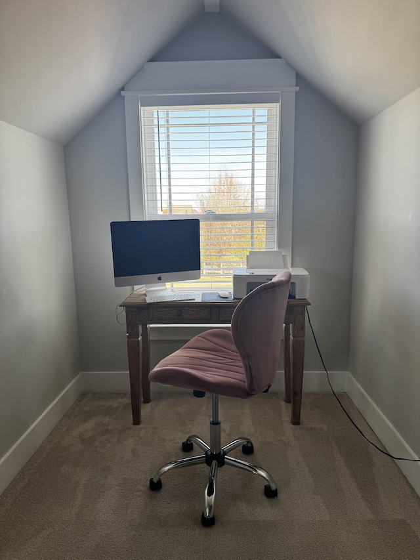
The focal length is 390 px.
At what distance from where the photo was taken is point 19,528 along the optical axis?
1.65 meters

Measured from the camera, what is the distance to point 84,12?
66.1 inches

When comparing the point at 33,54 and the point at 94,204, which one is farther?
the point at 94,204

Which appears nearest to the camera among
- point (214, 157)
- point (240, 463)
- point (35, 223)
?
point (240, 463)

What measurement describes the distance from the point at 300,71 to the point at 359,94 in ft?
1.63

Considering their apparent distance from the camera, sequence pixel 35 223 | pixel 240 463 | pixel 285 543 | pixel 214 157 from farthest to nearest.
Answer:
pixel 214 157 → pixel 35 223 → pixel 240 463 → pixel 285 543

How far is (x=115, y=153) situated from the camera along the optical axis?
270 cm

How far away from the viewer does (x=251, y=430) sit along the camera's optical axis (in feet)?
7.74

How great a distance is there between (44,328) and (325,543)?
1.85 m

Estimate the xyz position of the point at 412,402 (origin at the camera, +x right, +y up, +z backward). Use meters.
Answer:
(0.99, -0.60, -1.90)

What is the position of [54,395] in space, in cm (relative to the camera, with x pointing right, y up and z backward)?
(-100, -74, -248)

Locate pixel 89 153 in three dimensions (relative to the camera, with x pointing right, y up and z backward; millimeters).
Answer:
(-835, 873, -2689)

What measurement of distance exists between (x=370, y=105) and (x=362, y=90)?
130 mm

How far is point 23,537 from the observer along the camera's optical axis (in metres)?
1.61

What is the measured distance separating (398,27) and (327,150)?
1154 millimetres

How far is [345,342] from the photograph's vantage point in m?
2.85

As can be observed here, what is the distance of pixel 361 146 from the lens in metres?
2.59

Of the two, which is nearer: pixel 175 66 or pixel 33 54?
pixel 33 54

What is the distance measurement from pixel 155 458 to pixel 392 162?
2.07 meters

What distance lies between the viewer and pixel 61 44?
1746 mm

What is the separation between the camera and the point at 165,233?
2.47 m

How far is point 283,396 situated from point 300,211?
4.36 ft

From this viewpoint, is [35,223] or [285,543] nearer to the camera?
[285,543]
